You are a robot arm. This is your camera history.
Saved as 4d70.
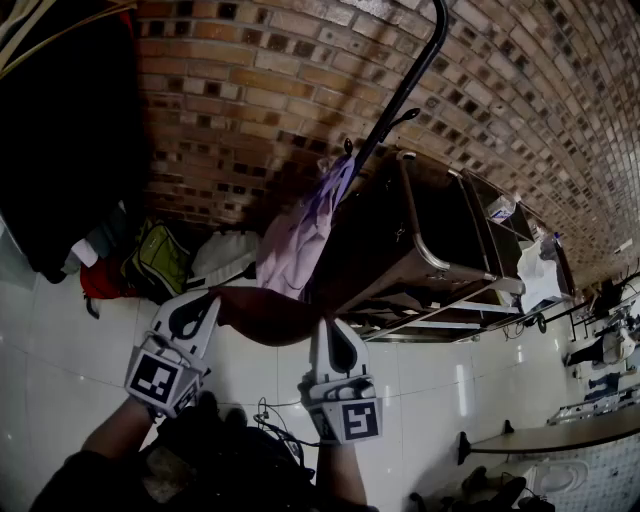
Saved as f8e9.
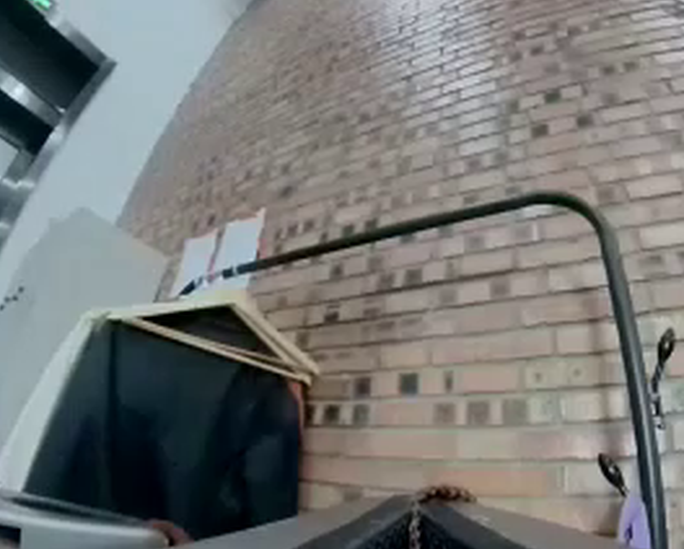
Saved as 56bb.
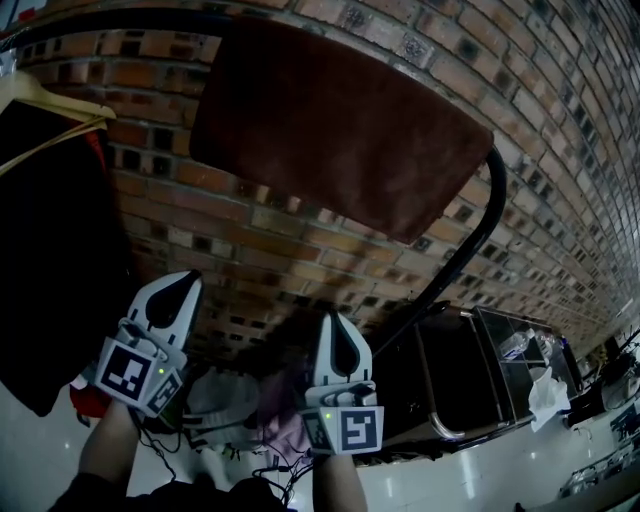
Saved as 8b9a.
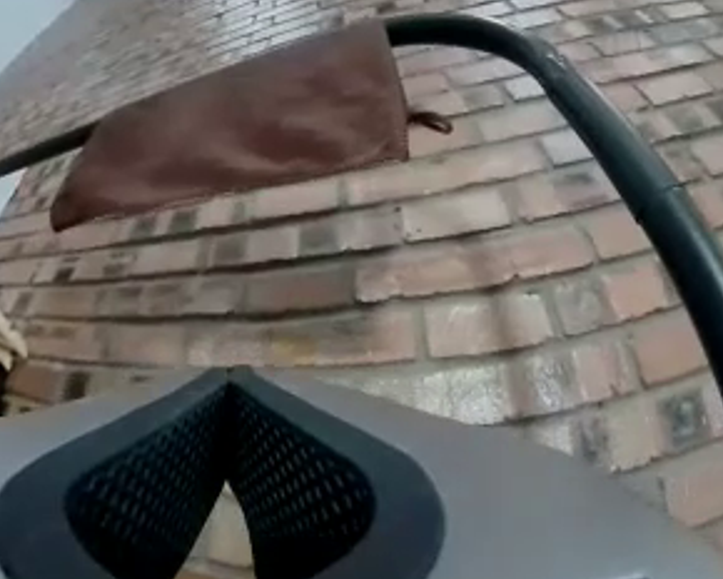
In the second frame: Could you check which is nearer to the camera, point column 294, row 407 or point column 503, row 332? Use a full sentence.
Weighing point column 294, row 407 against point column 503, row 332 for camera distance, the nearer is point column 503, row 332.
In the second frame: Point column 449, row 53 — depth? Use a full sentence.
Seen from the camera, point column 449, row 53 lies at a depth of 122.1 cm.
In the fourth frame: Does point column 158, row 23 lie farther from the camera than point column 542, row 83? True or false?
True.
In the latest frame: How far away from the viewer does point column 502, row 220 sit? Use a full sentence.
From the look of it, point column 502, row 220 is 41.2 cm from the camera.
